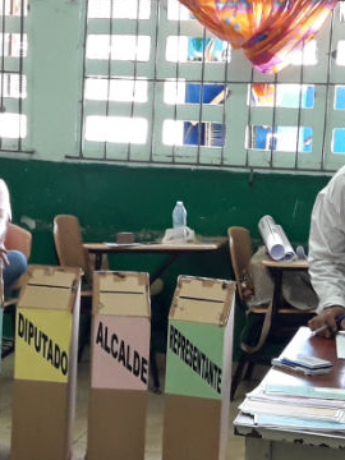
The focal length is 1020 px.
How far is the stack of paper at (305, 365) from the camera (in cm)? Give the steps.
Edges: (271, 361), (331, 368)
Actual span ≈ 17.4 cm
Span in the image = sqrt((331 - 271)^2 + (368 - 361)^2) = 60 px
Distance = focal length * actual span / span in the image = 1020 * 17.4 / 60 = 295.8 cm
